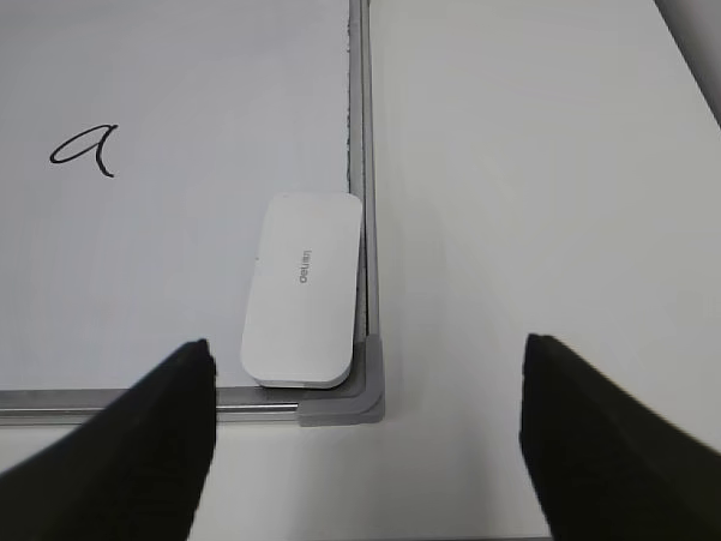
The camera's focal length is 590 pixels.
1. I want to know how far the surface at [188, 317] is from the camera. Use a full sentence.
The camera sees the surface at [188, 317] at a depth of 36.7 centimeters.
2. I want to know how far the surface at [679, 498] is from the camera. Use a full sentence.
The camera sees the surface at [679, 498] at a depth of 6.8 centimeters.
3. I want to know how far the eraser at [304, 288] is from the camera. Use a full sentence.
The camera sees the eraser at [304, 288] at a depth of 33.9 centimeters.
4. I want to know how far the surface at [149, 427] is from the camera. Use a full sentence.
The camera sees the surface at [149, 427] at a depth of 8.7 centimeters.
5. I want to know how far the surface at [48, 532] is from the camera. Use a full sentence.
The camera sees the surface at [48, 532] at a depth of 6.2 centimeters.
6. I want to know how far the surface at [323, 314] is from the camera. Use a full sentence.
The camera sees the surface at [323, 314] at a depth of 32.9 centimeters.
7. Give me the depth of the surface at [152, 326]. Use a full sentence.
From the look of it, the surface at [152, 326] is 36.4 centimeters from the camera.
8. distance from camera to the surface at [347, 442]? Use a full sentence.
The distance from the camera to the surface at [347, 442] is 32.7 centimeters.
